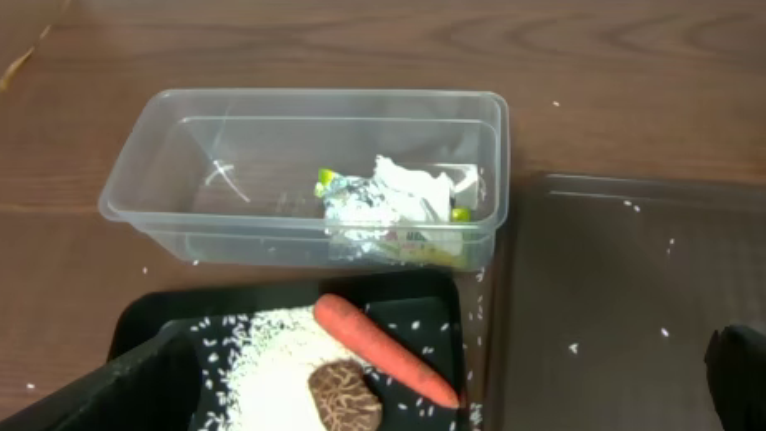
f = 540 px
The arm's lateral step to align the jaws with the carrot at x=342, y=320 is 3.5 inches to the left.
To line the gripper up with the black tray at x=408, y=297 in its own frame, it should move 1.6 inches to the left and 9.0 inches down.
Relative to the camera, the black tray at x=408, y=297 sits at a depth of 18.0 inches.
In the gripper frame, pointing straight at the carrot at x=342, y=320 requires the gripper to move down.
